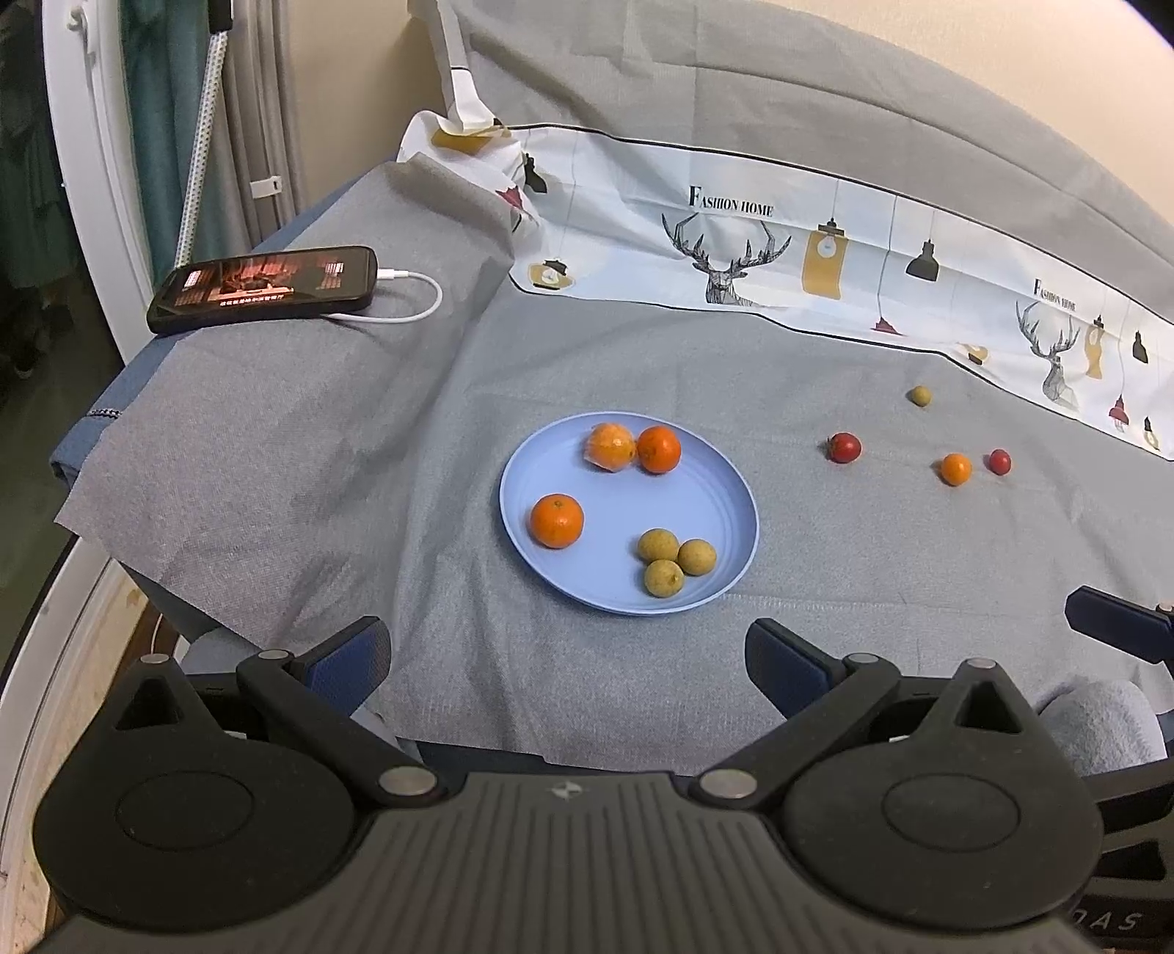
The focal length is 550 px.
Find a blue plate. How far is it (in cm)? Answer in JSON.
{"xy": [720, 507], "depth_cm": 42.7}
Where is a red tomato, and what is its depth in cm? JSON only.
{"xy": [844, 446], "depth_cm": 48.2}
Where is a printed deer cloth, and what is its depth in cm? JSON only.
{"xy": [808, 257], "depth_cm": 68.3}
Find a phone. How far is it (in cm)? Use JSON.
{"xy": [265, 288], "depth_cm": 29.9}
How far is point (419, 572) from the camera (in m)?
0.370
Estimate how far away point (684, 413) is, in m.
0.519
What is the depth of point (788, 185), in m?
0.622
